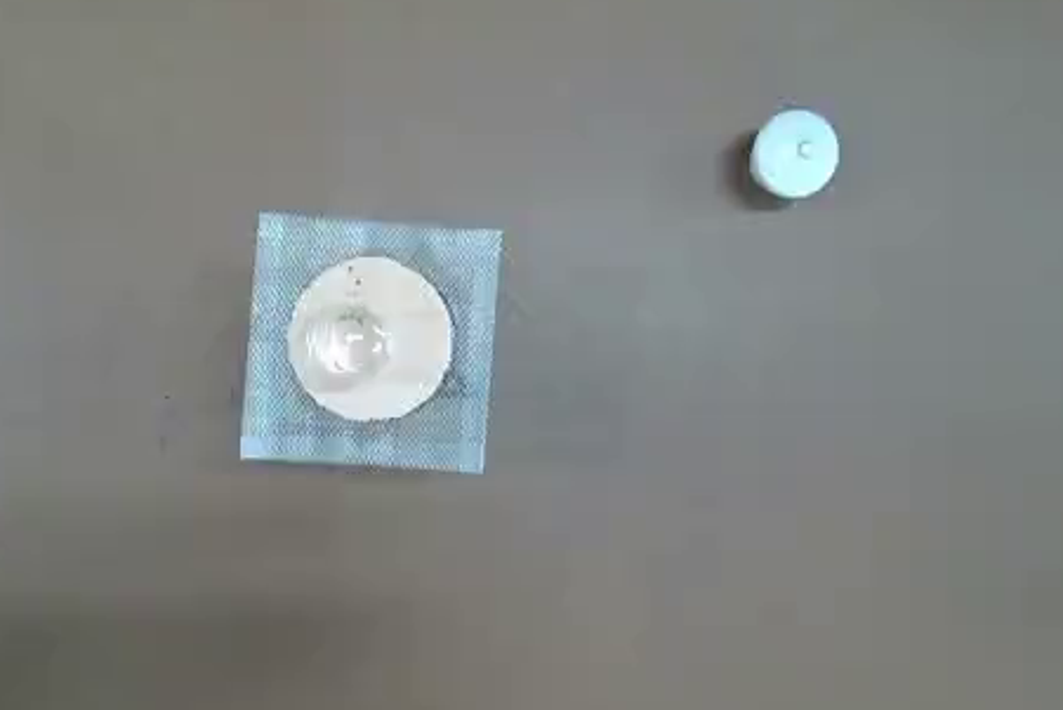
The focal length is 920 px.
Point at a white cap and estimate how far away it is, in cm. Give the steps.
Pixel: (793, 159)
Edge pixels: (775, 195), (815, 115)
Span in pixels = sqrt((815 - 775)**2 + (195 - 115)**2) = 89 px
True span ~ 5.2 cm
Depth = focal length * true span / span in pixels = 920 * 5.2 / 89 = 53.8 cm
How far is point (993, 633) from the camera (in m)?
0.605
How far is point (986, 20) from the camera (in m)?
0.578
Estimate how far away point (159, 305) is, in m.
0.593
